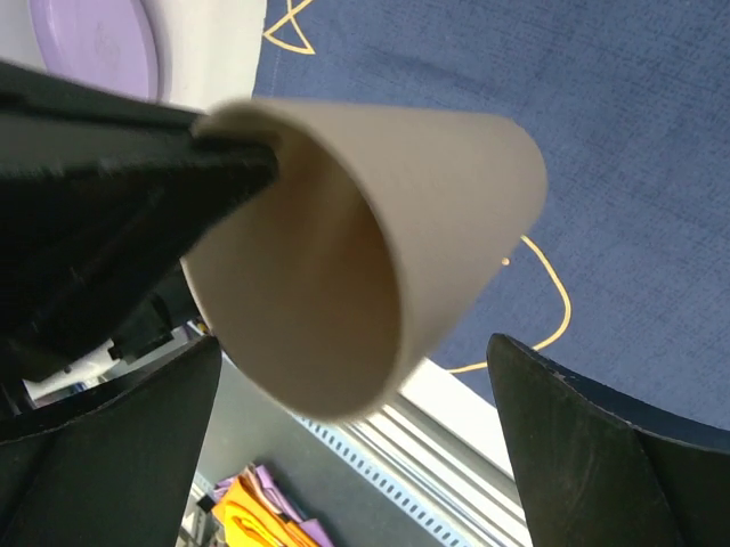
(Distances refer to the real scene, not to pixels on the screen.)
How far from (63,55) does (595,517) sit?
0.657 meters

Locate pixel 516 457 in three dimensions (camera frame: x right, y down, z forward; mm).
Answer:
(42, 50, 123)

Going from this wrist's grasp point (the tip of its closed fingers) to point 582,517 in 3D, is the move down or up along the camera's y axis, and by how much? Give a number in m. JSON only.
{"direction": "down", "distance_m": 0.027}

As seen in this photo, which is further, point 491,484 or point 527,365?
point 491,484

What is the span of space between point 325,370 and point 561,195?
0.220 m

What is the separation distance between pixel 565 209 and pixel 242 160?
23.4 centimetres

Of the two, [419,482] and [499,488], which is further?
[419,482]

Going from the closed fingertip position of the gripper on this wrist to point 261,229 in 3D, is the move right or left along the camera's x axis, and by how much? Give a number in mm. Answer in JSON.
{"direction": "left", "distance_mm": 33}

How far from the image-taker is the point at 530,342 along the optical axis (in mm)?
344

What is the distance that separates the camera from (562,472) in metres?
0.095

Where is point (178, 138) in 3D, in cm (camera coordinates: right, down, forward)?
(-4.7, -3.5, 11.1)

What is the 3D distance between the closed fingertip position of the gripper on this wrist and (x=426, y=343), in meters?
0.049

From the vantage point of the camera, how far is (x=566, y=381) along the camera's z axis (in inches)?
3.97

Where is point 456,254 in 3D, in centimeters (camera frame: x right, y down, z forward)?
(2.3, -0.6, 11.0)

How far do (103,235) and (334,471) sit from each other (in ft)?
1.703

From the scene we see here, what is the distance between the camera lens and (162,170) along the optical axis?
0.347ft

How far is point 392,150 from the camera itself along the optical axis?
0.103m

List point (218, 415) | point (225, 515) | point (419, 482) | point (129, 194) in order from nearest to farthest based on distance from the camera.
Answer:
point (129, 194) → point (419, 482) → point (218, 415) → point (225, 515)

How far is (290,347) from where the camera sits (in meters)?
0.150

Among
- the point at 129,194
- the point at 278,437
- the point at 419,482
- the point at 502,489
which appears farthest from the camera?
the point at 278,437

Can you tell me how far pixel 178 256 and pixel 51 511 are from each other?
7.6cm

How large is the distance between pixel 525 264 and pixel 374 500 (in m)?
0.372

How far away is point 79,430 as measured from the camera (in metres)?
0.073

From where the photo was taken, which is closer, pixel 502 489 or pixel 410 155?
pixel 410 155

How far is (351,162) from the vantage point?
0.287 feet

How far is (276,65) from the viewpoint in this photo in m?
0.367

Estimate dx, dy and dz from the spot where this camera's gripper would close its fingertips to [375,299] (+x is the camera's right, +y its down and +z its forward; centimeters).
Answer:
(0.8, -1.2, 2.1)
